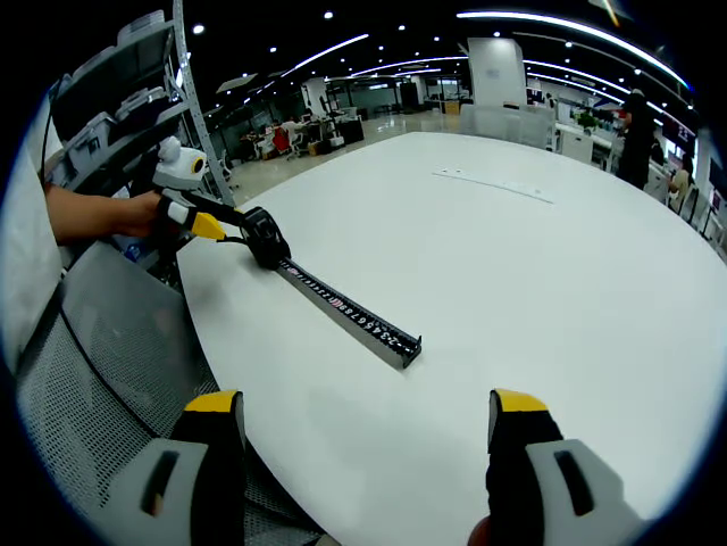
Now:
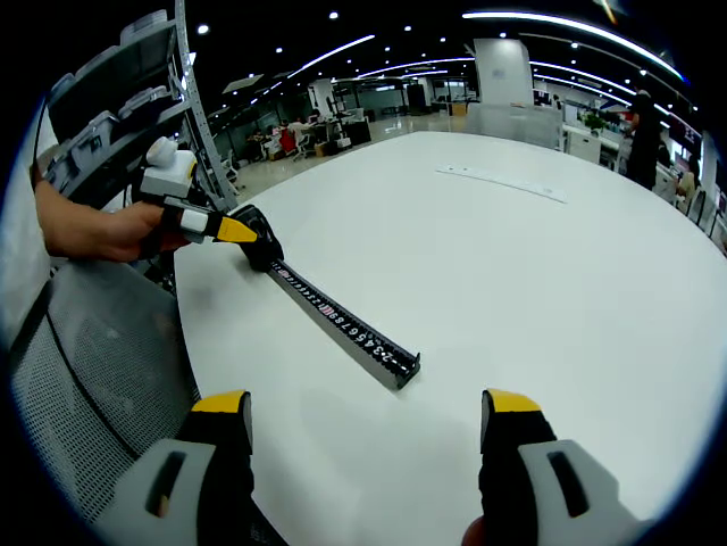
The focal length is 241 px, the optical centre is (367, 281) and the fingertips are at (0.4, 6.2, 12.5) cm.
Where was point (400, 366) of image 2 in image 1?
[404, 348]
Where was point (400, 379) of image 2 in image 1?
[405, 358]
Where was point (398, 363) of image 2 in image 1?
[402, 346]
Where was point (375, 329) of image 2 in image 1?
[381, 318]
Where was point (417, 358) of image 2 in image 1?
[419, 341]
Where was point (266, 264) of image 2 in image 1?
[274, 263]
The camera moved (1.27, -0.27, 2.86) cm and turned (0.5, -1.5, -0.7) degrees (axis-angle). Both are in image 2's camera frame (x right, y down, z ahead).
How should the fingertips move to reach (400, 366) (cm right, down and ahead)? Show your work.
Match in image 1: (404, 348)
Lens distortion: small
With the camera's turn undone = (404, 348) rotated by (-0.5, 1.5, 0.7) degrees = (410, 351)
Parallax in y = 351 - 366 = -15 px
Pixels from centre = 351 - 281 = 70 px
Depth = (focal length * move down - pixels from centre * move ahead) / parallax = (241 * (-0.27) - 70 * 2.86) / (-15) = (-65.07 - 200.2) / (-15) = -265.27 / (-15) = 17.7 cm
Right of the camera: about 2.6 cm
Down from the camera: about 6.5 cm
Offset = (right, down, depth) - fingertips = (2.6, 6.5, 17.7) - (0.4, 6.2, 12.5) = (2.2, 0.3, 5.2) cm
Between the fingers? no
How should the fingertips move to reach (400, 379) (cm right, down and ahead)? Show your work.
Match in image 1: (405, 358)
Lens distortion: too large to triangulate
Estimated depth: about 16.2 cm
Right of the camera: about 2.4 cm
Down from the camera: about 7.0 cm
Offset = (right, down, depth) - fingertips = (2.4, 7.0, 16.2) - (0.4, 6.2, 12.5) = (2.0, 0.8, 3.7) cm
Between the fingers? no
